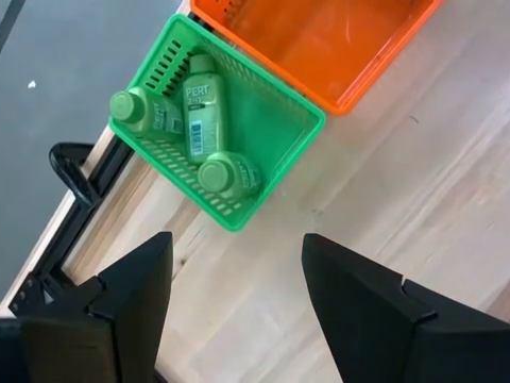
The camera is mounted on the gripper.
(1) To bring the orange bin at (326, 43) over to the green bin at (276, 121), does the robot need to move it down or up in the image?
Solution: Down
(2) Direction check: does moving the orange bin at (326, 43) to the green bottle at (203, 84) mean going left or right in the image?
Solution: Left
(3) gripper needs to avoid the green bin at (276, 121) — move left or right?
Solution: Left
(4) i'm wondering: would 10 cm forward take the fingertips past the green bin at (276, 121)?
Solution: No
